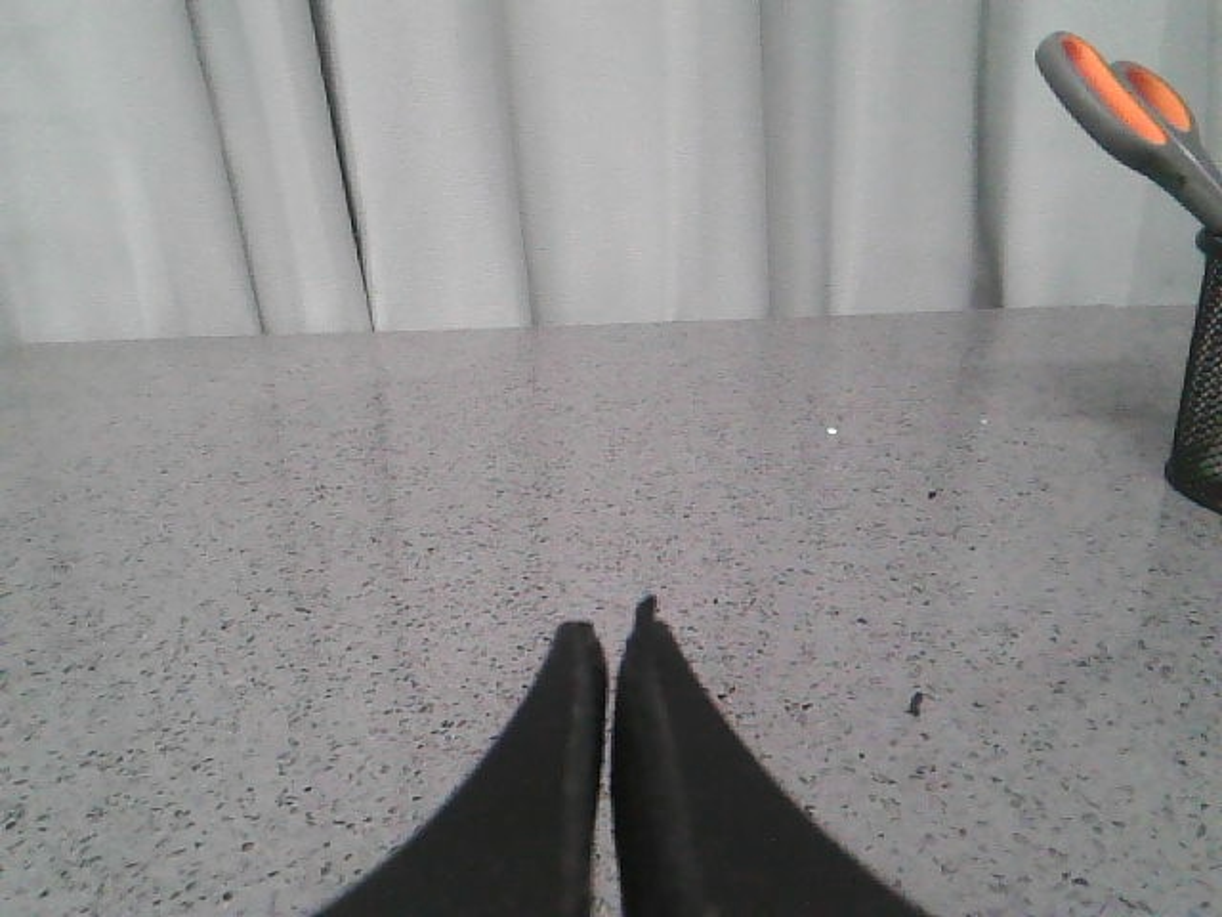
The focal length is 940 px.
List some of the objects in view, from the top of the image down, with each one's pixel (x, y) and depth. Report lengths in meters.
gray orange scissors: [1137, 115], 0.356 m
white curtain: [168, 167], 0.567 m

